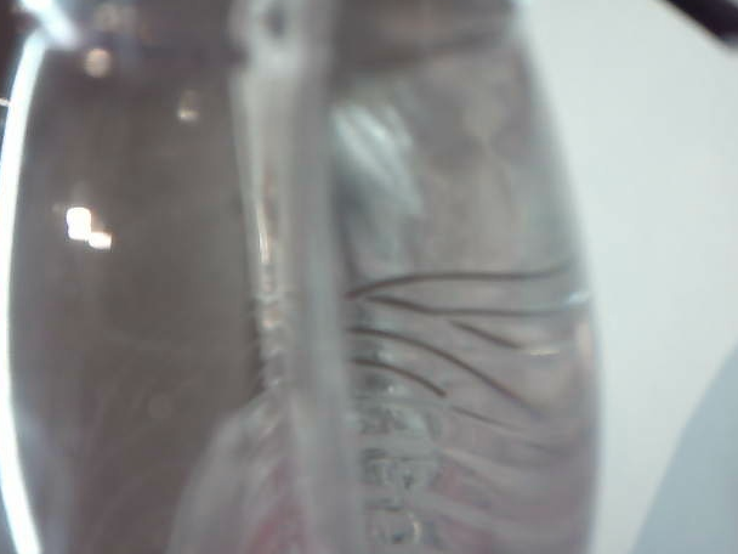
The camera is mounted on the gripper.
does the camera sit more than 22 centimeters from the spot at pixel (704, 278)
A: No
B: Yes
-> A
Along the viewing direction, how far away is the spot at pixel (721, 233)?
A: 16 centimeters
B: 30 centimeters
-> A
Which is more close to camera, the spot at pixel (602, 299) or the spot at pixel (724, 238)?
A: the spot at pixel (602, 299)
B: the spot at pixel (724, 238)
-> B
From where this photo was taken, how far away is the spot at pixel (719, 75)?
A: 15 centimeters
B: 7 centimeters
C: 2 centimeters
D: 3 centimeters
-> A
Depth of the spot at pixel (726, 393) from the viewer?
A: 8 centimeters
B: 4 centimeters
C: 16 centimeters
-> C
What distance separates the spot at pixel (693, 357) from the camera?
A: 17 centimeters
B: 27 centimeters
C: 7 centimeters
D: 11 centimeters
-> A
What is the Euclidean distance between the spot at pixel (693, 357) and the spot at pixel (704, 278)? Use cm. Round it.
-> 3 centimeters
